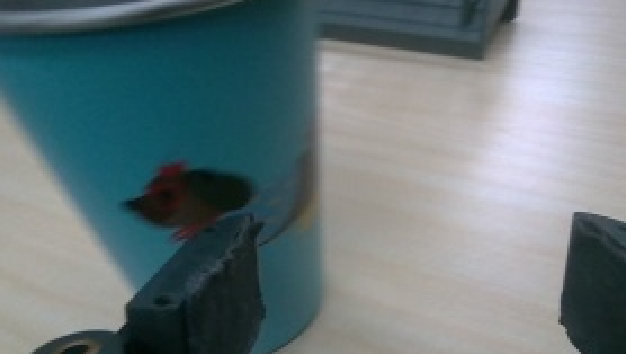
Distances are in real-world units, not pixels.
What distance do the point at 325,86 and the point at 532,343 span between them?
0.22 meters

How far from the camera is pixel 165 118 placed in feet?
0.34

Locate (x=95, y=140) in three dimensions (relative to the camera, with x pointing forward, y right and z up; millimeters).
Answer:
(104, -43, 7)

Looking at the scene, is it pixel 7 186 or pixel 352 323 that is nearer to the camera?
pixel 352 323

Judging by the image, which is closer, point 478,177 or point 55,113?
point 55,113

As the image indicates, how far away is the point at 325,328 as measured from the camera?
0.547ft

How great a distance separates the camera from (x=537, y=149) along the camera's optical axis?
0.786 feet

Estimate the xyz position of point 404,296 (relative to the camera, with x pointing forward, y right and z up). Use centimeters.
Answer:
(17.3, 3.3, -4.3)

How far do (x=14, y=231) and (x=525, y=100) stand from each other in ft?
0.90

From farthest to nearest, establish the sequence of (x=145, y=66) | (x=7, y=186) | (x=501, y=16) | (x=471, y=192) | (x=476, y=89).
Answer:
(x=501, y=16)
(x=476, y=89)
(x=7, y=186)
(x=471, y=192)
(x=145, y=66)

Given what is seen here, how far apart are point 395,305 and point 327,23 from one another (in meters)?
0.28

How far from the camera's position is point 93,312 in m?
0.19

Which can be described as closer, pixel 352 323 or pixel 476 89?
pixel 352 323

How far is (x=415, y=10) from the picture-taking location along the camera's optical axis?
1.215ft

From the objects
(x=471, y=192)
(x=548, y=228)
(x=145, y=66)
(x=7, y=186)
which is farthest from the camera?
(x=7, y=186)

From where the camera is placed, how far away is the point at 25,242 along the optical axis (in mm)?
225

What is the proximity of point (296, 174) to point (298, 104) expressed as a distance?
0.02 metres

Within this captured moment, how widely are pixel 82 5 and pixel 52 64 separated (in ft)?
0.20

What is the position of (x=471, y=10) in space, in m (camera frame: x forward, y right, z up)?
(0.343, 0.113, 0.118)

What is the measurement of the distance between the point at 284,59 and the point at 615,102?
0.806 ft

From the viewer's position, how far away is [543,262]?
0.18 m

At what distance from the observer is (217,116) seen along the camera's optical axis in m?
0.11

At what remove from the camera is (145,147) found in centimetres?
10.5
